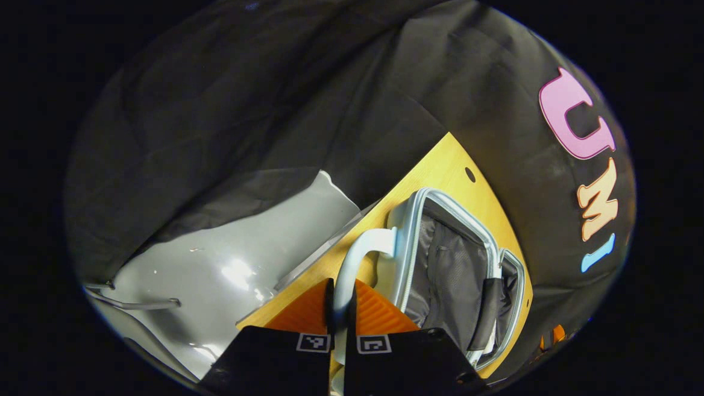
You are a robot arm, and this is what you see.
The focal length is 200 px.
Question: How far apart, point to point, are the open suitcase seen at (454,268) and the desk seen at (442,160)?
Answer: 0.332 meters.

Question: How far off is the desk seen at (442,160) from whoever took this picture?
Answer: 0.456 meters.

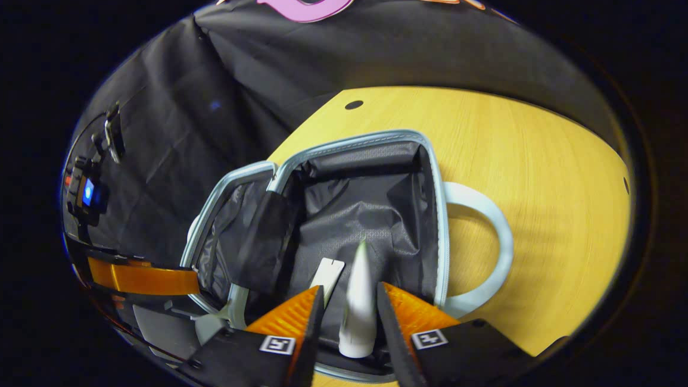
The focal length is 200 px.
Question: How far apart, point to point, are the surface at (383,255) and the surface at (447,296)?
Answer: 0.099 meters.

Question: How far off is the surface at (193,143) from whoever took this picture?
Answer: 0.573 meters.

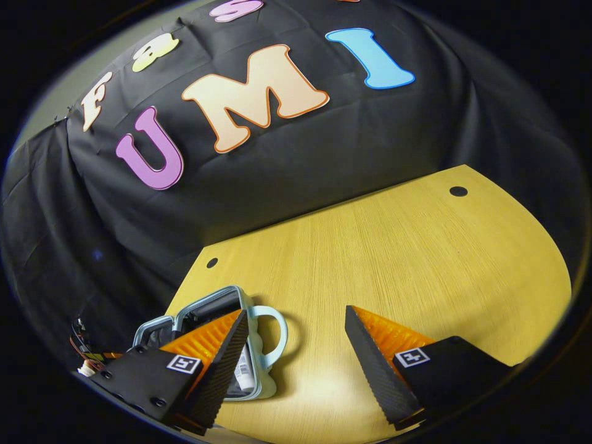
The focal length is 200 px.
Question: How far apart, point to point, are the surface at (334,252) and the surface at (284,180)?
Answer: 0.280 meters.

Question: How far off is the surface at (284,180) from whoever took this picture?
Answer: 0.578 meters.

